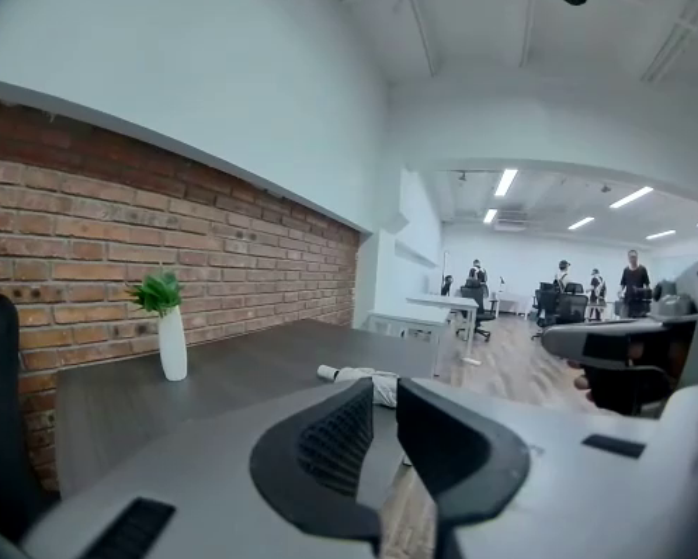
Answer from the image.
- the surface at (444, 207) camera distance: 5.42 m
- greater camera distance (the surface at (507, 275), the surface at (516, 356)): the surface at (507, 275)
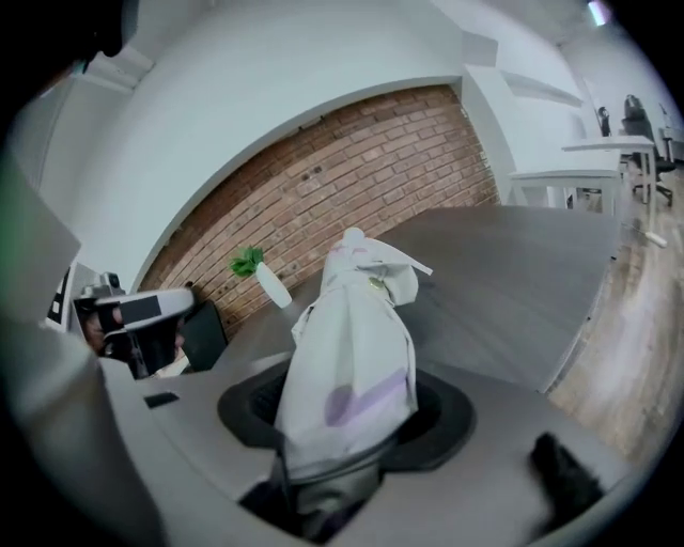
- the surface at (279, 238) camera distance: 0.80 m
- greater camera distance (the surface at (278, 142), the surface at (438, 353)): the surface at (278, 142)
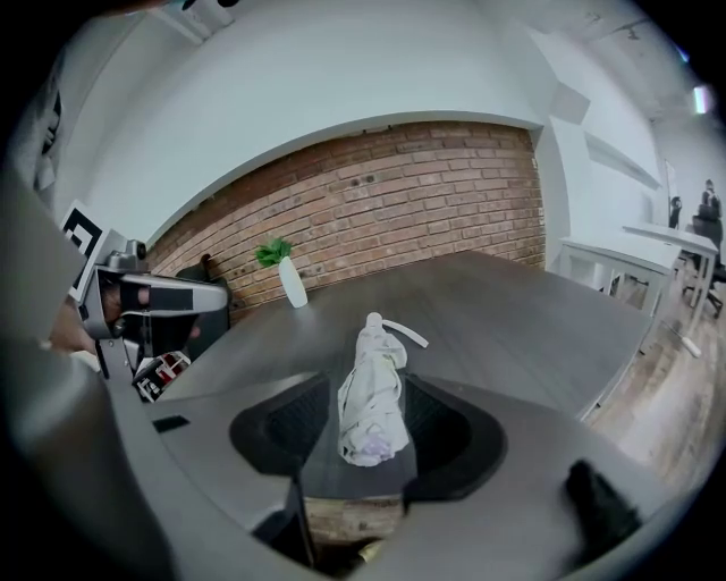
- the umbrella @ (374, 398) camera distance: 0.15 m
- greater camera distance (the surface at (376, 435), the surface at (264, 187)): the surface at (264, 187)
